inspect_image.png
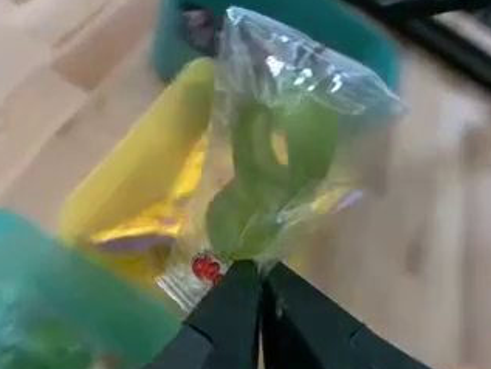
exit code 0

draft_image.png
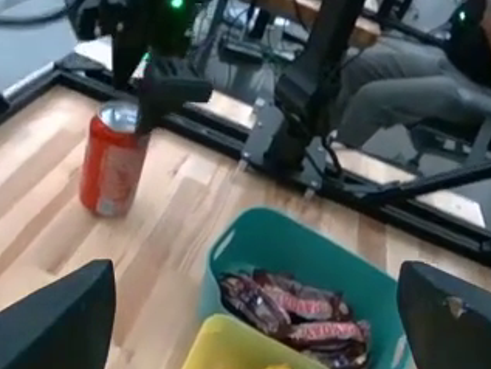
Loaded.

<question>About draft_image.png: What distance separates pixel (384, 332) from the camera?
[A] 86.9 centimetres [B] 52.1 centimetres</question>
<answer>[B]</answer>
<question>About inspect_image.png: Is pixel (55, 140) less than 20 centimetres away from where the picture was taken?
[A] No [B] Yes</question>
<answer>[A]</answer>
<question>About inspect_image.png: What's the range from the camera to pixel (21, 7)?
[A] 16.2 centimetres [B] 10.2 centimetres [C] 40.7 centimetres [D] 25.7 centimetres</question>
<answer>[C]</answer>
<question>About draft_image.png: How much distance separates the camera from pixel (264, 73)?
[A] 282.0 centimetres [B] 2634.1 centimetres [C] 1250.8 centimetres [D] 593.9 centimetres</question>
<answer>[A]</answer>
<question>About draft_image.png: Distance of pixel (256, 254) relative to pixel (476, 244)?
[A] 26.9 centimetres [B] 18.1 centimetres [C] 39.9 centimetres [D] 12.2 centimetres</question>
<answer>[C]</answer>
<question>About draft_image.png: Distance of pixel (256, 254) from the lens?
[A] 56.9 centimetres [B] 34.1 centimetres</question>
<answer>[A]</answer>
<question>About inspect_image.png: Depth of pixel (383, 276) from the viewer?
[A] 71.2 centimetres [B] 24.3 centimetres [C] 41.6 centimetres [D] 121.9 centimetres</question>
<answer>[C]</answer>
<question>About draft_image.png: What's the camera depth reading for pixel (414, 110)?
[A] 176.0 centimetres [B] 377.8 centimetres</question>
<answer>[A]</answer>
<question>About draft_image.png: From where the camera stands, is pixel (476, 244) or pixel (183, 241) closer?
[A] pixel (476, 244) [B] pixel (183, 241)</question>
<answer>[B]</answer>
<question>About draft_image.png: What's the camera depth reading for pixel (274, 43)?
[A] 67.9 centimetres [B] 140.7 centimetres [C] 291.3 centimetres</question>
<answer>[C]</answer>
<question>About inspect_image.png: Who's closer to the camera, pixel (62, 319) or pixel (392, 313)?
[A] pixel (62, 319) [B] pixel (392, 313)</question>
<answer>[A]</answer>
